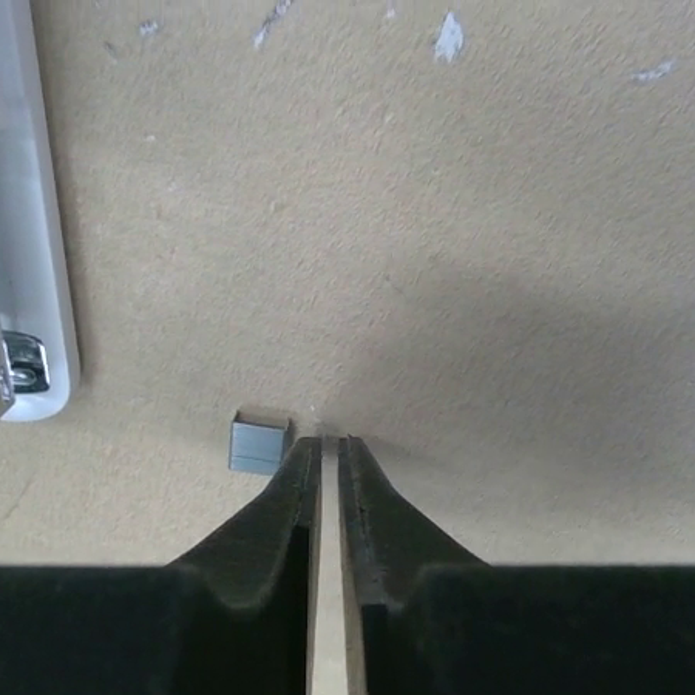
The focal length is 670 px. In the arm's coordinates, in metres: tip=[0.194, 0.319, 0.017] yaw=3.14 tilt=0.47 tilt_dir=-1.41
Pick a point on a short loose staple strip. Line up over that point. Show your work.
Short loose staple strip: at (261, 440)
Where the gripper would land: (332, 435)
Offset right in the picture ~ -0.016 m
Offset up in the picture ~ -0.001 m
Picture right, in the arm's axes = (cos(yaw), sin(yaw)) = (cos(3.14), sin(3.14)) = (-1.000, 0.002)
Picture up, in the arm's axes = (-sin(yaw), cos(yaw)) = (-0.002, -1.000)
Move = offset right * picture right + offset up * picture up = -0.016 * (-1.000, 0.002) + (-0.001) * (-0.002, -1.000) = (0.016, 0.001) m
Target = tip + move = (0.194, 0.319) + (0.016, 0.001) = (0.210, 0.320) m
Distance to move = sqrt(0.016**2 + 0.001**2) = 0.016 m
Lined up before the move (within 0.02 m)? 0.016 < 0.02, so yes
